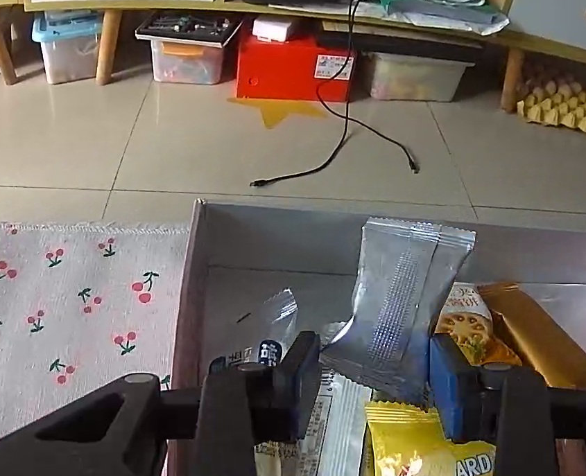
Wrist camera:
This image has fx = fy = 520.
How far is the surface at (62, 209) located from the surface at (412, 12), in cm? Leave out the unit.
67.4
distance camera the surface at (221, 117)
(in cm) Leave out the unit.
93.0
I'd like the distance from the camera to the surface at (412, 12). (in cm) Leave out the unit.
84.2
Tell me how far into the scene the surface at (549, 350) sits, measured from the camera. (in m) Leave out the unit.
0.220
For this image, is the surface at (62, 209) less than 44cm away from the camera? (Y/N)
N
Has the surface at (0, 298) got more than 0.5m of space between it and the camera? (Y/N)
N
